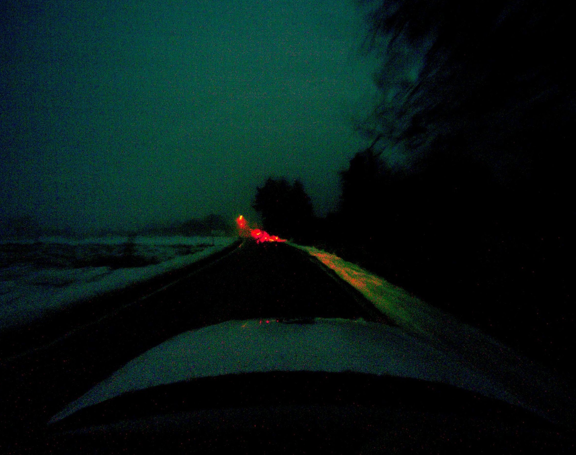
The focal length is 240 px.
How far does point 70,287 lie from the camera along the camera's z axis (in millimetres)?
6486

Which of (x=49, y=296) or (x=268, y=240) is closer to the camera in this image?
(x=49, y=296)

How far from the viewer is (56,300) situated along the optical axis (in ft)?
16.7

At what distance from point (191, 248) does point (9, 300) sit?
15468 mm

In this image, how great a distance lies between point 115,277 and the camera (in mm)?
7797

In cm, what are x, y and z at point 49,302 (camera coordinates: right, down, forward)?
(-484, 151, 498)

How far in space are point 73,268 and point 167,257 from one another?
4.34m

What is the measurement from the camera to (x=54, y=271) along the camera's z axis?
8.69 metres

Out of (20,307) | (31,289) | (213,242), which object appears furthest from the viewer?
(213,242)

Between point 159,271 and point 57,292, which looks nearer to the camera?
point 57,292

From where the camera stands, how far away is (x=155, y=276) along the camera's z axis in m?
7.91

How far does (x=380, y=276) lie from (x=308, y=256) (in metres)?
6.49

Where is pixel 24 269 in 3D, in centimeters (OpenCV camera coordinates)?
(-980, 154, 913)

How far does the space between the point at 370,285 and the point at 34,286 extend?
8.79 m

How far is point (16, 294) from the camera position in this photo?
18.2 feet

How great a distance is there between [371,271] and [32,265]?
14.7 metres

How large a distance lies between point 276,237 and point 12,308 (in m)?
24.6

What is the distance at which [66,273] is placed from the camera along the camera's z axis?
327 inches

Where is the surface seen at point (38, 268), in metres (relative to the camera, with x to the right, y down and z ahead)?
(-9.64, 1.56, 9.49)

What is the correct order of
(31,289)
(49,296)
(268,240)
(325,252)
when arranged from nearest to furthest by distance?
(49,296) → (31,289) → (325,252) → (268,240)

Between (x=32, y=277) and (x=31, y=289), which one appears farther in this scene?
(x=32, y=277)

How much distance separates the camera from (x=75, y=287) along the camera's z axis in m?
6.46

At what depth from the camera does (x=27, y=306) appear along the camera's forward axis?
4749mm
